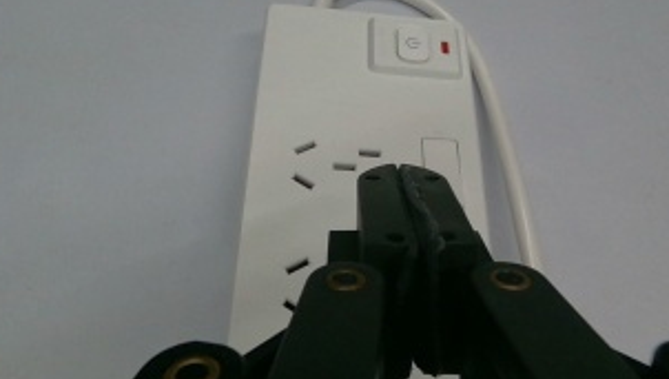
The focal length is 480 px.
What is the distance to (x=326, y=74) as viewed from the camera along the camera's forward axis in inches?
7.47

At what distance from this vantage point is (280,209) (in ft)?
0.536

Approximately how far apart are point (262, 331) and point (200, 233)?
0.054 meters

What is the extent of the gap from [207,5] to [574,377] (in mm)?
228

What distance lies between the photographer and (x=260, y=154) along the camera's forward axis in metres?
0.172

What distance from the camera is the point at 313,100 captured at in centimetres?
18.4

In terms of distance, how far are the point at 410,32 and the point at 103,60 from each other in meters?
0.133

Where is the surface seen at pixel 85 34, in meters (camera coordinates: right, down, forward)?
(-0.110, -0.069, 0.222)

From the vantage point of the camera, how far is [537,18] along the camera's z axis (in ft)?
0.808

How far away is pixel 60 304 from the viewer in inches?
6.68

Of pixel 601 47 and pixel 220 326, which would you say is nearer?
pixel 220 326

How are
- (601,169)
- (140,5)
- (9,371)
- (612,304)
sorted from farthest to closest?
(140,5) → (601,169) → (612,304) → (9,371)

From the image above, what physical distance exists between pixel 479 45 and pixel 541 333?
0.200m

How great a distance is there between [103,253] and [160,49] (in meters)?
0.095

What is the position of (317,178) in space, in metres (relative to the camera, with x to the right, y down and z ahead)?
(-0.006, -0.004, 0.170)

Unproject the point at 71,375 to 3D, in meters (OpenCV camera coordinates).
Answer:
(-0.085, 0.061, 0.160)

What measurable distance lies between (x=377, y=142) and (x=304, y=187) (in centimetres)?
3.2

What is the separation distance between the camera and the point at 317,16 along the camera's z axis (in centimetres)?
20.3

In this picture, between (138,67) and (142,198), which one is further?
(138,67)

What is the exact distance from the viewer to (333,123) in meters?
0.180

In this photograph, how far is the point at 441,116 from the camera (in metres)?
0.184

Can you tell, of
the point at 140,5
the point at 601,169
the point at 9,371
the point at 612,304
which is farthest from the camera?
the point at 140,5
